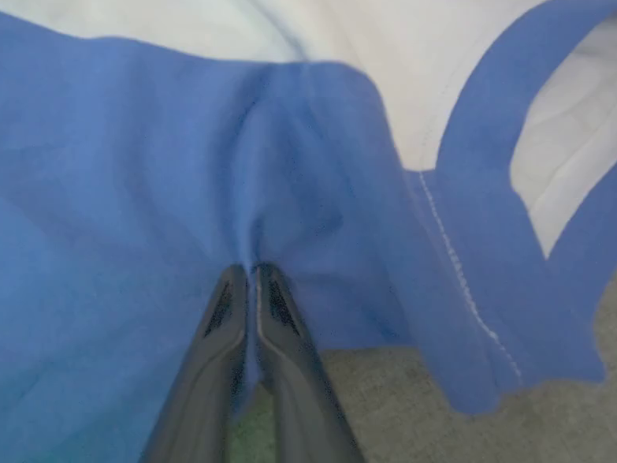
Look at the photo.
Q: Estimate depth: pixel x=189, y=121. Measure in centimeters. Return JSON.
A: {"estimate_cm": 11.2}
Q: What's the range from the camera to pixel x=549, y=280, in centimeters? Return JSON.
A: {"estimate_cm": 10.7}
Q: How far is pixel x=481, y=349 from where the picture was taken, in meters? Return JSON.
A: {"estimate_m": 0.099}
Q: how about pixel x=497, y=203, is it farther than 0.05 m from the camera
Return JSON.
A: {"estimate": true}
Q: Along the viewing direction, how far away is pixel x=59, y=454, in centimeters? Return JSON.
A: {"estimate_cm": 8.8}
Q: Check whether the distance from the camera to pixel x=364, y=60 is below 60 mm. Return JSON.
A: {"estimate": false}
